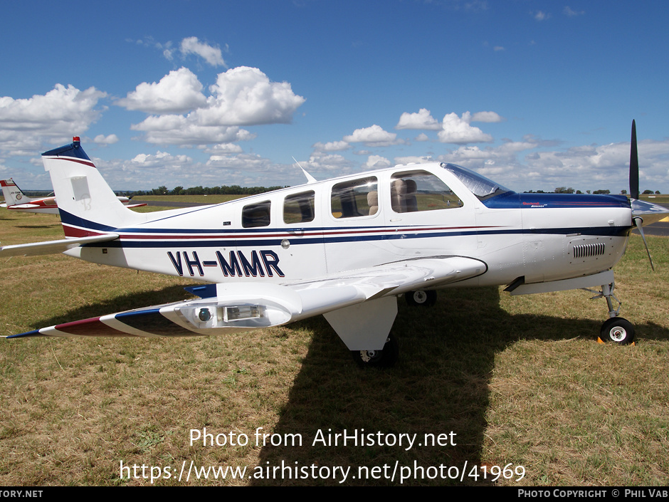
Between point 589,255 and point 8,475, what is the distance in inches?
254

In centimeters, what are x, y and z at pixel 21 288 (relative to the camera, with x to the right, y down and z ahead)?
(-714, 85, 854)

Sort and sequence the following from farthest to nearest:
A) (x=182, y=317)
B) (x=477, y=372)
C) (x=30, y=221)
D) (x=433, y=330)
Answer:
1. (x=30, y=221)
2. (x=433, y=330)
3. (x=477, y=372)
4. (x=182, y=317)

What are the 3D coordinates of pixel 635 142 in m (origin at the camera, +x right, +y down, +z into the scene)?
(4.34, -1.57, 5.69)

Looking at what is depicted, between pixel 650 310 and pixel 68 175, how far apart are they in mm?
10424

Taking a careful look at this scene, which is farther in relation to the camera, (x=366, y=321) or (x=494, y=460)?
(x=366, y=321)

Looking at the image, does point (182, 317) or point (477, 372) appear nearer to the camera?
point (182, 317)

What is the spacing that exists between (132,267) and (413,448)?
17.9 ft

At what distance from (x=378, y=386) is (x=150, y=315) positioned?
112 inches

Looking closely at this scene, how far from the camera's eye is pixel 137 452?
11.0ft

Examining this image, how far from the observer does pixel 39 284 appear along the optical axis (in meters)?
8.94

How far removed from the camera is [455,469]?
10.2 ft

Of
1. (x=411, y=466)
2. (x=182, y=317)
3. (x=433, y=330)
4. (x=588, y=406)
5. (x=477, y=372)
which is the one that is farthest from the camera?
(x=433, y=330)

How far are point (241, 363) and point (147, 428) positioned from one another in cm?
147

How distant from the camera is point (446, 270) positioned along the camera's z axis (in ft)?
14.6

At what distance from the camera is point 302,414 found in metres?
3.88

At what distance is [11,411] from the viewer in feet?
12.7

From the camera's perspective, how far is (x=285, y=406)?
401cm

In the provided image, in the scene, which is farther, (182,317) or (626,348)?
(626,348)

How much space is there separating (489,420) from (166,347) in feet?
14.0

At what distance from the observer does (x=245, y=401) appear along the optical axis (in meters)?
4.09

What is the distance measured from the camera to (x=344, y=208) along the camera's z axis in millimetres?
5319

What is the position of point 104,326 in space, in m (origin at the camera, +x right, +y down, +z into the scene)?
(-1.43, 0.47, 2.35)
